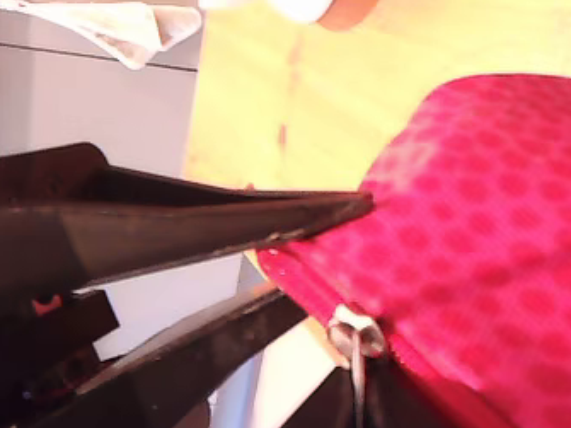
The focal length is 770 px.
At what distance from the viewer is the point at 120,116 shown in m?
2.33

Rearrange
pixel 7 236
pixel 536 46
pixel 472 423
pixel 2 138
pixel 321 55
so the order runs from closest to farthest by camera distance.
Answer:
1. pixel 472 423
2. pixel 7 236
3. pixel 536 46
4. pixel 321 55
5. pixel 2 138

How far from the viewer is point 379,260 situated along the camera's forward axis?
0.438 feet

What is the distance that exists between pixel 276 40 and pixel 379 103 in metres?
0.20

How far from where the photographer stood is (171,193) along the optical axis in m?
0.19

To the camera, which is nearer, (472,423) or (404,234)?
(472,423)

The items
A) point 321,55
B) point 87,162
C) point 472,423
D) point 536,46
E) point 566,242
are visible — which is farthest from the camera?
point 321,55

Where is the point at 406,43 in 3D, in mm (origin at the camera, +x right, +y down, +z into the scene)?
(77, -108, 485)

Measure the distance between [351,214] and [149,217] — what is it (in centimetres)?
4.0

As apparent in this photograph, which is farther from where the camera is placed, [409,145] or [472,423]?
[409,145]

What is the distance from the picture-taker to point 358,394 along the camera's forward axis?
0.12 metres

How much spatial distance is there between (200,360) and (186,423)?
0.117ft

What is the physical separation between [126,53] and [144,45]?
0.171ft

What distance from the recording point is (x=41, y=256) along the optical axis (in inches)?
6.08

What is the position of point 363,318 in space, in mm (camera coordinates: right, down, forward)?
(13, 17, 124)

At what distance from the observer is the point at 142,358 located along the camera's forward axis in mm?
159

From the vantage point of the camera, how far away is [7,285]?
154 mm

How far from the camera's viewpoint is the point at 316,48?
23.82 inches

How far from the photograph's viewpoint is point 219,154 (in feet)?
2.63

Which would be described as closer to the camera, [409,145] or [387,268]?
[387,268]

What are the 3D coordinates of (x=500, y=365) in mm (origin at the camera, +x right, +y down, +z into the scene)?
(32, 23, 113)

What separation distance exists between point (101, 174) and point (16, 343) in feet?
0.16

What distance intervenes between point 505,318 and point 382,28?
420 mm
